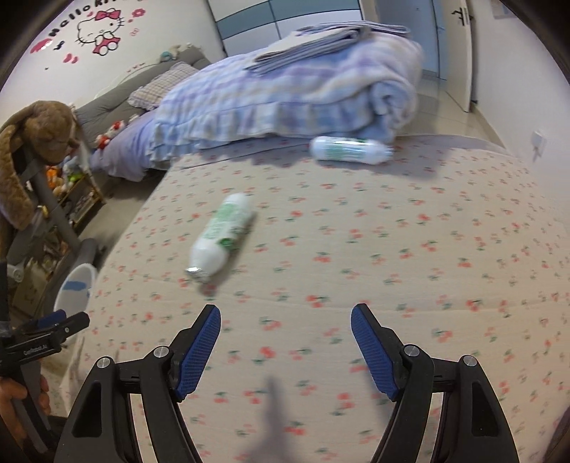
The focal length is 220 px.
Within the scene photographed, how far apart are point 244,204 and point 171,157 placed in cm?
39.2

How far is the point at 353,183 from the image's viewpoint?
10.50 inches

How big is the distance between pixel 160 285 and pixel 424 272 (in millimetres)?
294

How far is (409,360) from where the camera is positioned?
0.065 meters

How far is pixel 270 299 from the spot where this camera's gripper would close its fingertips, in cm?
7.3

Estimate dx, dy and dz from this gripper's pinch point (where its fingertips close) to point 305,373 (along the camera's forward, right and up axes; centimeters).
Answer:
(2.4, 1.3, -6.0)

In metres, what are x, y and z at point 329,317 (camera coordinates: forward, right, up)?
(0.177, 0.036, -0.057)

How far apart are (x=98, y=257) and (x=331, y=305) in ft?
4.106

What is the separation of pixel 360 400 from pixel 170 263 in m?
0.261

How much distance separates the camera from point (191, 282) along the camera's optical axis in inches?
9.13

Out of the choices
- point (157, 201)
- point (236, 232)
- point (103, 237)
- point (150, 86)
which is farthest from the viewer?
point (150, 86)

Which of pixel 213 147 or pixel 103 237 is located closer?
pixel 213 147

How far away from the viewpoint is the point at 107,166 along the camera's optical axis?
0.982m

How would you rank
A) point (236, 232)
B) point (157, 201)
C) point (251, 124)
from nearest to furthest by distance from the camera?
1. point (236, 232)
2. point (251, 124)
3. point (157, 201)

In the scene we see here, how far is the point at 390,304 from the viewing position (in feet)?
0.555

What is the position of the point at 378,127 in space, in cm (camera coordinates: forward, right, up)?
(25.2, 12.8, 17.1)

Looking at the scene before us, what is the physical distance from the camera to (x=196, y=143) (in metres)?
0.405

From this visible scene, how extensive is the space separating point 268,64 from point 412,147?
10.71 inches

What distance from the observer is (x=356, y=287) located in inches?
7.35

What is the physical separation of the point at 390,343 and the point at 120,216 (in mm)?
1462

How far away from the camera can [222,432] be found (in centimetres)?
13.1

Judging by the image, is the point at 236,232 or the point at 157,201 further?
the point at 157,201

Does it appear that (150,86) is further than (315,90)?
Yes

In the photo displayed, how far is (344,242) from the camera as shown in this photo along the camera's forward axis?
218mm

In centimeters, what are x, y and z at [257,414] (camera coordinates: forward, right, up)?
(13.9, -2.3, -13.0)

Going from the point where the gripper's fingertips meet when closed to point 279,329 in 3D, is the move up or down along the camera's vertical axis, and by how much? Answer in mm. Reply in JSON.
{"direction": "down", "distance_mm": 31}

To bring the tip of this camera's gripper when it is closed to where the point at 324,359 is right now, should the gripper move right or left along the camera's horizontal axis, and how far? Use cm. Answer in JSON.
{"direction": "right", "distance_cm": 2.9}
